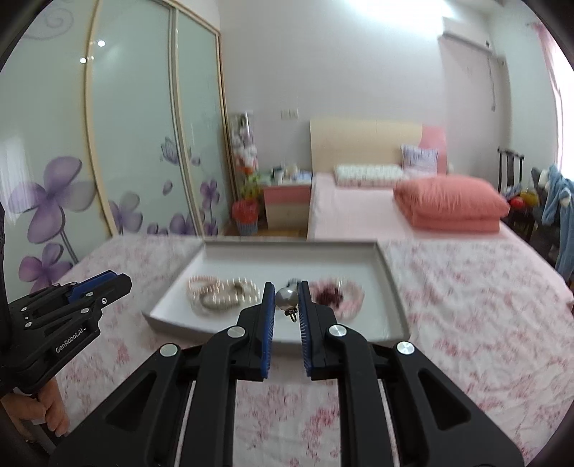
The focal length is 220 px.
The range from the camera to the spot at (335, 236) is 109 centimetres.
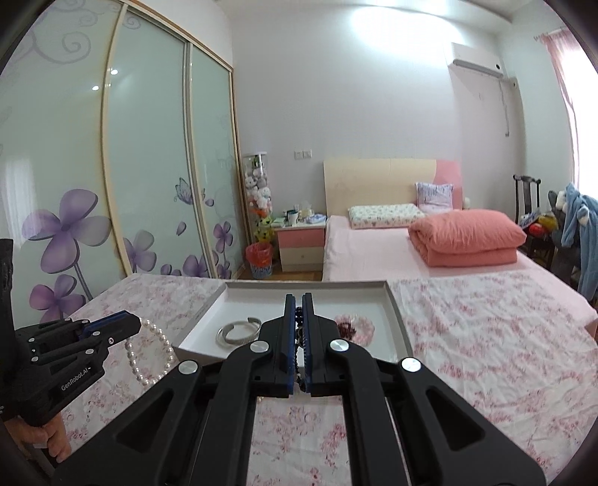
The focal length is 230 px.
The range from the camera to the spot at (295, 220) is 220 centimetres.
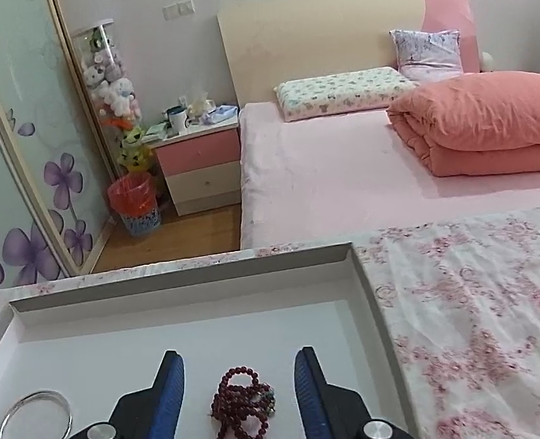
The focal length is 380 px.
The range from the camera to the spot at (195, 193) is 203 centimetres.
